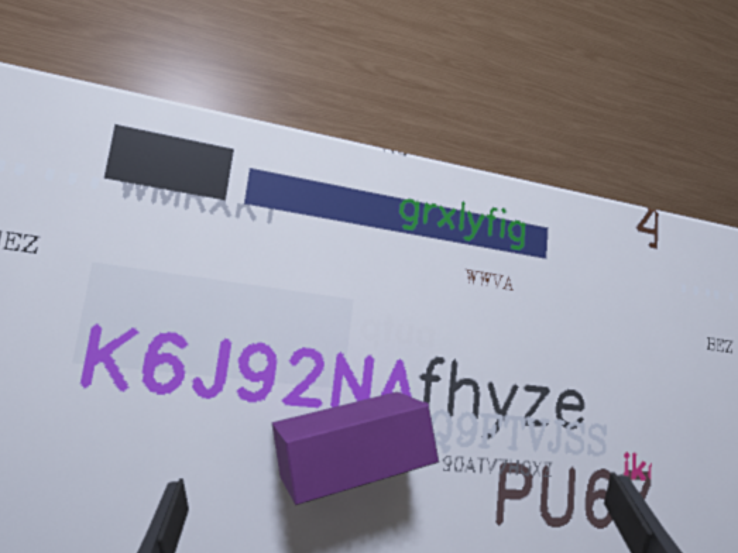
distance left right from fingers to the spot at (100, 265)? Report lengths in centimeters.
left 10.8 centimeters
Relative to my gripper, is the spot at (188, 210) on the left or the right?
left
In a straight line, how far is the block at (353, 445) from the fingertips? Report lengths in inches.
2.6 inches
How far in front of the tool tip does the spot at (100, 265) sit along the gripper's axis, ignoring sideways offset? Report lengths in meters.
0.091 meters
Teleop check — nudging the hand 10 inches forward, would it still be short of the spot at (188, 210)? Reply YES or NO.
NO
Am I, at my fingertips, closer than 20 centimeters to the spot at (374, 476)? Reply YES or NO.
YES
